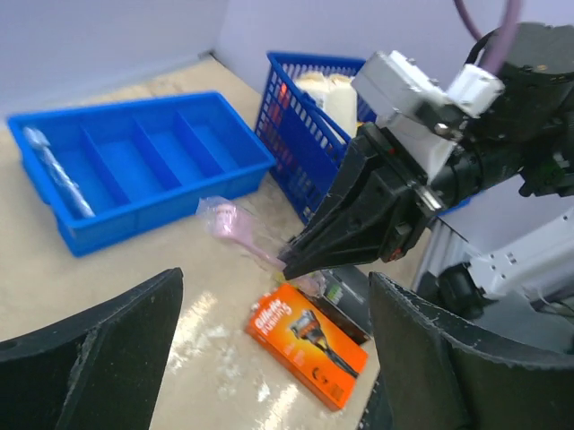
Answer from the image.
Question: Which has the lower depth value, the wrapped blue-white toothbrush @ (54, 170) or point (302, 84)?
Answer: I'd say the wrapped blue-white toothbrush @ (54, 170).

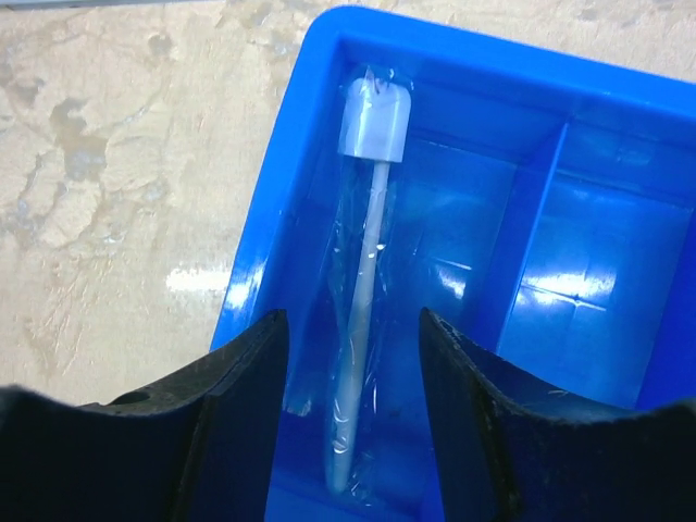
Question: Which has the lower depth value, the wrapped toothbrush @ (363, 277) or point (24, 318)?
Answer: I'd say the wrapped toothbrush @ (363, 277).

